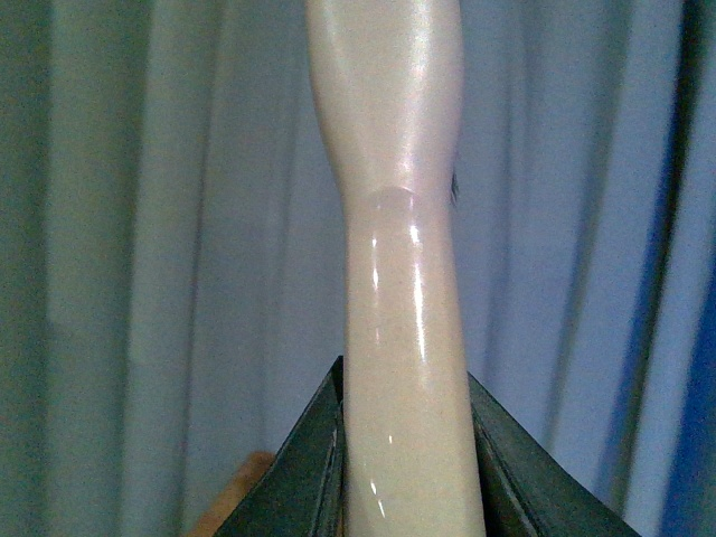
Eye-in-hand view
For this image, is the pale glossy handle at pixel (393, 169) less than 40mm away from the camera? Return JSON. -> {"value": false}
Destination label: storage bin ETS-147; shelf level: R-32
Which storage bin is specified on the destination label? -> ETS-147
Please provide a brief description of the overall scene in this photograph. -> A pale, glossy, elongated object, wide at the top and narrower in the middle, extends down the centre of the view between dark gripper parts at the bottom. Behind it hangs softly blurred, pleated fabric resembling a curtain, in muted grey-green and blue tones. A blurred brown object is partly visible near the lower left.
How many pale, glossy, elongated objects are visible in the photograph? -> One
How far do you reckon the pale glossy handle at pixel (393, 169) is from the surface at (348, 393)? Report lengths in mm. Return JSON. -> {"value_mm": 44}
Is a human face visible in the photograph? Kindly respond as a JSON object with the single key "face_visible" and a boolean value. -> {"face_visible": false}
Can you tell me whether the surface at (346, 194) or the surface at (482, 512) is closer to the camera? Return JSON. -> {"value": "surface at (482, 512)"}
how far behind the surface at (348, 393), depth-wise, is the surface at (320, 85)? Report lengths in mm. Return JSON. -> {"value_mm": 22}
